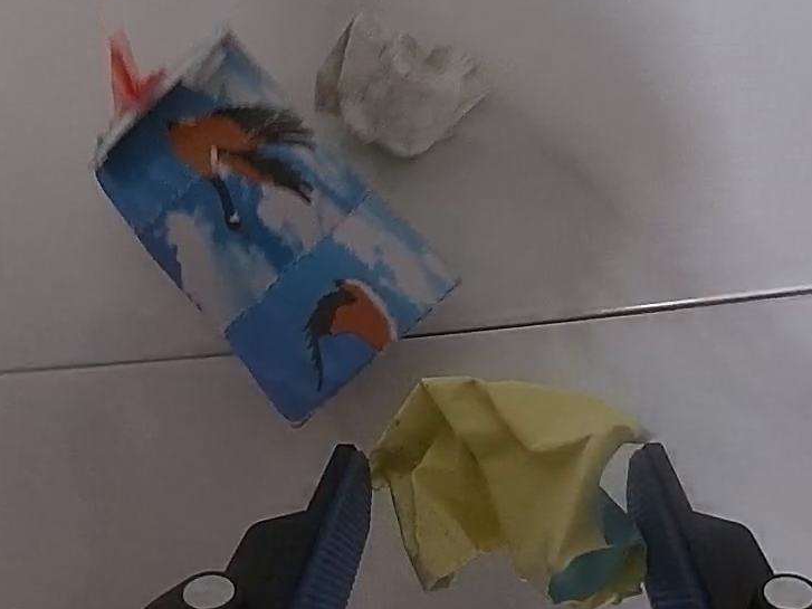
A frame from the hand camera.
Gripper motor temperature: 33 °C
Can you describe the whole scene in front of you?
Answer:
I'm looking down at a pale surface crossed by a dark seam, with my two dark gripper fingers at the bottom of the view. A crumpled yellow piece with a blue-green patch is between the fingers. Farther up are a blue packet with orange and black designs and a red piece at its end, and a crumpled greyish-white wad.
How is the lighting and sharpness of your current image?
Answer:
Dim and somewhat blurry.
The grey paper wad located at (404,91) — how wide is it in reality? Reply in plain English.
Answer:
Width-wise, the grey paper wad located at (404,91) comes in at 4.1 cm.
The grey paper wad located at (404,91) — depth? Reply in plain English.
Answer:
The grey paper wad located at (404,91) lies at roughly 16.9 cm from the camera.
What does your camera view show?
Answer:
A crumpled yellow paper lies between my gripper's fingers, with a blue patterned packet and a greyish-white crumpled wad beyond it on a pale surface.
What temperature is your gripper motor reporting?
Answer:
33 °C
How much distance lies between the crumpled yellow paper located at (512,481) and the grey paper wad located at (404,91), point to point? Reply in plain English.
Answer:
The vector from the crumpled yellow paper located at (512,481) to the grey paper wad located at (404,91) has a length of 10.7 cm.
